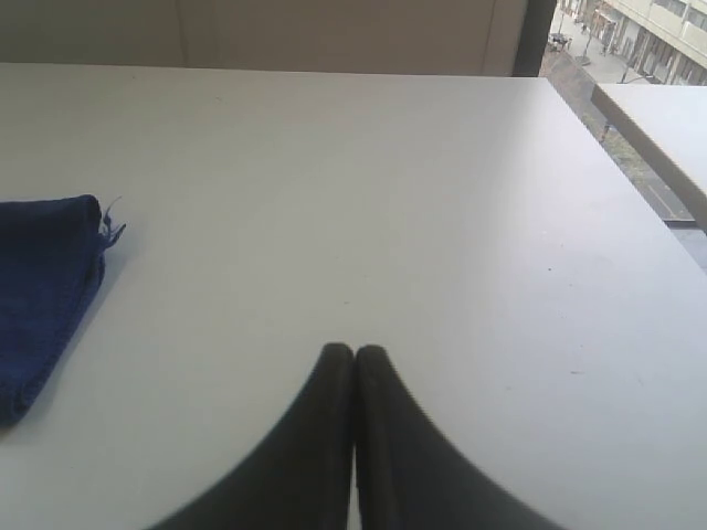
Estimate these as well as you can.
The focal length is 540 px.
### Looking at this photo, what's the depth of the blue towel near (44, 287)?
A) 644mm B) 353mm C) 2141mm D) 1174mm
B) 353mm

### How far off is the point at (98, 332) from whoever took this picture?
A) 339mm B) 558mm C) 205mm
A) 339mm

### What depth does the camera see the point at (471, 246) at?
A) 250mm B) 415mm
B) 415mm

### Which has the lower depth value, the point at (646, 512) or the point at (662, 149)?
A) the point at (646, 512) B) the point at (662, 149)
A) the point at (646, 512)

